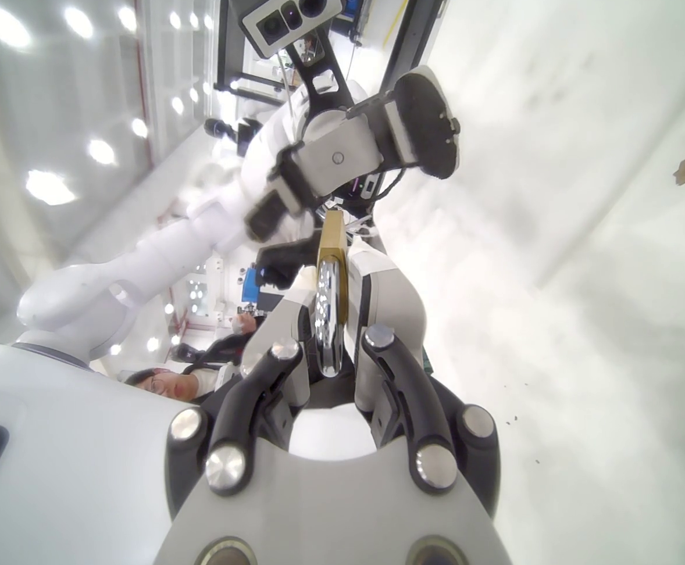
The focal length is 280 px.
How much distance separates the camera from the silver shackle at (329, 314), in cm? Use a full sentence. The depth of the silver shackle at (329, 314) is 10.2cm.
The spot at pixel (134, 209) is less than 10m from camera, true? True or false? true
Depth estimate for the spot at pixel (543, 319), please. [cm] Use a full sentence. The spot at pixel (543, 319) sits 19.1cm from the camera.
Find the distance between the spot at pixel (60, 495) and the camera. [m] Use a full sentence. The range from the camera to the spot at pixel (60, 495) is 0.207m.
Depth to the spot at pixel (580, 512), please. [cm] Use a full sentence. In this image, the depth of the spot at pixel (580, 512) is roughly 14.7cm.
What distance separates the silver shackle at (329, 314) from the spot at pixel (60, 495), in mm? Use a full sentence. The vector from the silver shackle at (329, 314) to the spot at pixel (60, 495) has a length of 303mm.
